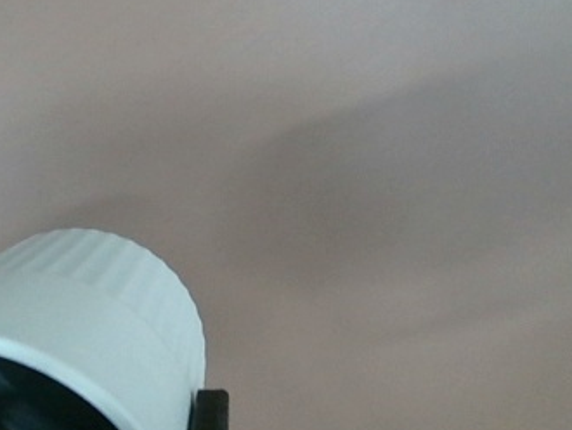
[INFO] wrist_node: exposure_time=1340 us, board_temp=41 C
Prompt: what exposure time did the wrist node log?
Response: The logged exposure time was 1340 us.

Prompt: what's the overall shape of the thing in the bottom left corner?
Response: Roughly cylindrical

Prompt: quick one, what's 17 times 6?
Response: 17 times 6 is 102.

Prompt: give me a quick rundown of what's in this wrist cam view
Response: A white part with a ribbed edge and a dark opening pokes in at the lower left, with a small black piece next to it. The rest is a plain greyish-beige surface with soft shadows across it.

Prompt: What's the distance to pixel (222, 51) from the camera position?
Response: 11.3 inches.

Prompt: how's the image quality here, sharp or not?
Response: Soft and a bit grainy

